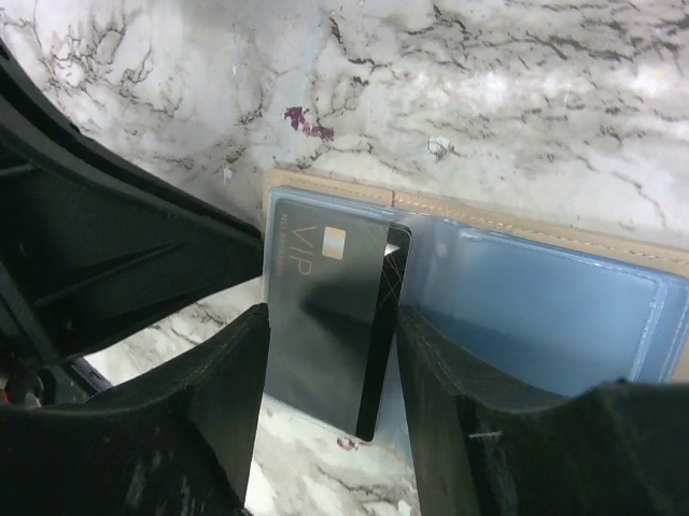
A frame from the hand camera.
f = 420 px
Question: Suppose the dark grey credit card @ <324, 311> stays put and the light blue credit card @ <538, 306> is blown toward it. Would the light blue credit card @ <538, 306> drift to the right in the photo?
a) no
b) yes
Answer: a

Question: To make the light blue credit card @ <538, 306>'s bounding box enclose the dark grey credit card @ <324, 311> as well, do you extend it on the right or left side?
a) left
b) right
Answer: a

